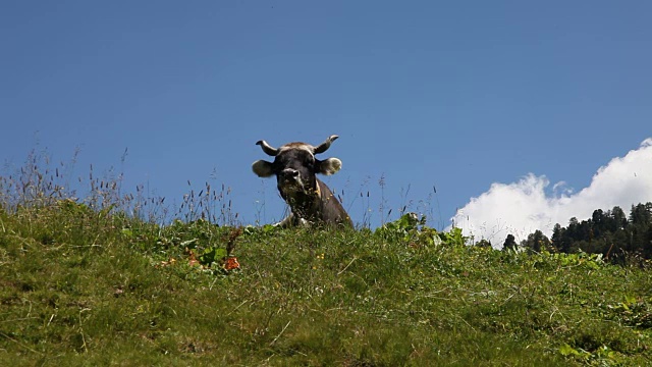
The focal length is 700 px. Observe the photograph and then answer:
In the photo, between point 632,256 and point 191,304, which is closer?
point 191,304

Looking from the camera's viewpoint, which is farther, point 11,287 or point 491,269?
point 491,269

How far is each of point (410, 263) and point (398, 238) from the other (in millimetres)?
1568

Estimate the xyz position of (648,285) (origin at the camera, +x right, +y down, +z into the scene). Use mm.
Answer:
(5474, 1738, 11844)

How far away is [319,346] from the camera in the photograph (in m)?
7.86

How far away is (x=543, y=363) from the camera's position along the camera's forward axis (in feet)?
26.6

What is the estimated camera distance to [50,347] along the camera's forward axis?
723 centimetres

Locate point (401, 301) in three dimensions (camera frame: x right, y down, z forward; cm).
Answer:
(108, 167, 991)

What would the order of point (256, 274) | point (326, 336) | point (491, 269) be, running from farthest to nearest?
1. point (491, 269)
2. point (256, 274)
3. point (326, 336)

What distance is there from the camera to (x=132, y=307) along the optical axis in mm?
8180

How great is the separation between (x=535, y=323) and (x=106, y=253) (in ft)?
19.2

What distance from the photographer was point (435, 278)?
36.2ft

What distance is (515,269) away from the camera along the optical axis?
12680 millimetres

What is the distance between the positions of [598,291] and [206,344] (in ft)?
22.6

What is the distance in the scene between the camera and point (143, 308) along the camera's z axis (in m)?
8.19

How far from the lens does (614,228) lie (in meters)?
72.6

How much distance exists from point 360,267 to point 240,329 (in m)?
3.35

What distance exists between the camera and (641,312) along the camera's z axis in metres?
10.2

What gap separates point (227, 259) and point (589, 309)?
17.8 ft

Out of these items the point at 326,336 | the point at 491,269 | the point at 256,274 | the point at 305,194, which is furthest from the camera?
the point at 305,194

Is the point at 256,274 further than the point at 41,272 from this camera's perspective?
Yes

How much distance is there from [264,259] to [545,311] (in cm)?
426

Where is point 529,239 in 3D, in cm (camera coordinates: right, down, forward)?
(457, 125, 1567)
